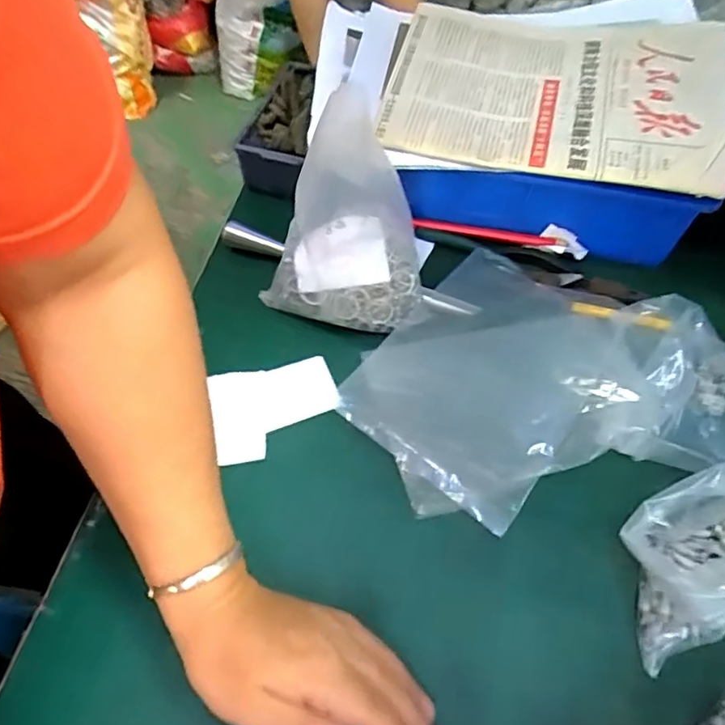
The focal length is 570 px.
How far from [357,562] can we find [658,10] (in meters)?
0.554

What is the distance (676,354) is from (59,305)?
0.383 m

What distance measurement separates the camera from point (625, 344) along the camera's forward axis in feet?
1.422

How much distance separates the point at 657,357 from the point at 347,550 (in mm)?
258

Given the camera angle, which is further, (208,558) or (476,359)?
(476,359)

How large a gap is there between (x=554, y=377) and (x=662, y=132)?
20.0 centimetres

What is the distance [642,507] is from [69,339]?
12.90 inches

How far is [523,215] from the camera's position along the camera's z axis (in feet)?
1.604

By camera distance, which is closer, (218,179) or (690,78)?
(690,78)

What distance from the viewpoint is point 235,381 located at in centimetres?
44.8

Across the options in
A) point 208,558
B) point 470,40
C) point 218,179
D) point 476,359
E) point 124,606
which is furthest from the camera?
point 218,179

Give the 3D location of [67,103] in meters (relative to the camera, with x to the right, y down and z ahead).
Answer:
(-0.105, -0.092, 0.205)

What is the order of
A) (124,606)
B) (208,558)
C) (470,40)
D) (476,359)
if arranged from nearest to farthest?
(208,558) < (124,606) < (476,359) < (470,40)

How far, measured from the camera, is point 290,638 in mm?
295

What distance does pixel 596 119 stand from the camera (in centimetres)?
44.5

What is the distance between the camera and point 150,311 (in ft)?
0.845

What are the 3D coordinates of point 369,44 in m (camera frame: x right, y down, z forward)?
(0.007, -0.340, 0.612)

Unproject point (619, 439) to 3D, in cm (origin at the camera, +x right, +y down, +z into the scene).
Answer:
(18.2, 5.5, 40.3)

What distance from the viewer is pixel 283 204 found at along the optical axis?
22.12 inches

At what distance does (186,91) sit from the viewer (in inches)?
80.45

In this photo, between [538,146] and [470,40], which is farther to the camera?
[470,40]

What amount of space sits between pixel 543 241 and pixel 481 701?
0.359 meters

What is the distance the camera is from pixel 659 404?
0.397 metres
